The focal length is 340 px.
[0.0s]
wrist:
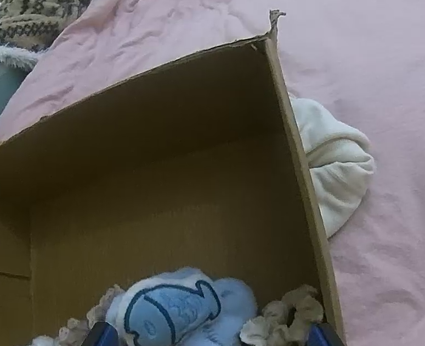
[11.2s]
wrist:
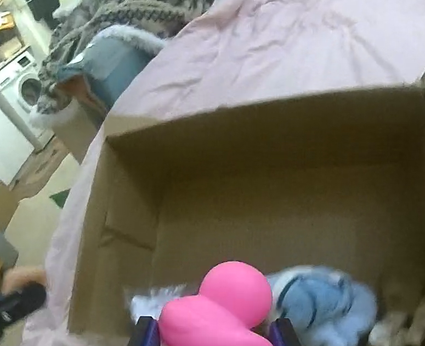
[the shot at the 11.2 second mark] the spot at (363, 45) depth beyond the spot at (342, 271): 36.7 centimetres
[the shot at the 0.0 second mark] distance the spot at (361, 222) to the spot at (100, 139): 21.1 centimetres
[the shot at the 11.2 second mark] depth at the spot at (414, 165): 26.7 centimetres
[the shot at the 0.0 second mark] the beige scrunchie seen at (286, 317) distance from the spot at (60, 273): 21.6 centimetres
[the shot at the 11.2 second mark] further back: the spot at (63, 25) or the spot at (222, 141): the spot at (63, 25)
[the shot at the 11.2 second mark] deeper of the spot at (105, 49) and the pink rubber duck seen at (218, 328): the spot at (105, 49)
